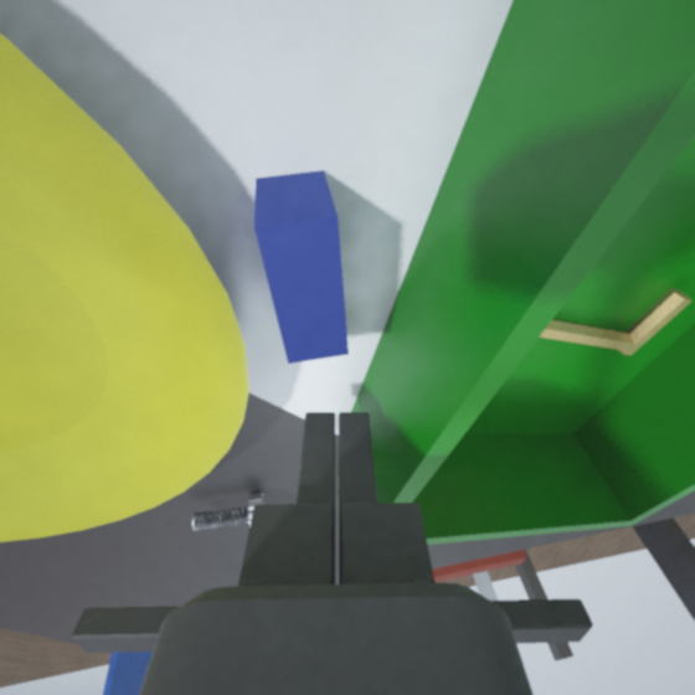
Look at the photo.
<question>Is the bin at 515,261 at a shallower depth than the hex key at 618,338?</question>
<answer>Yes</answer>
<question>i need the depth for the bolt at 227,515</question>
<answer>219 millimetres</answer>
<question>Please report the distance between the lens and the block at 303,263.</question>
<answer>93 millimetres</answer>
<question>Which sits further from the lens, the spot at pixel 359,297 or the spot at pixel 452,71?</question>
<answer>The spot at pixel 359,297</answer>
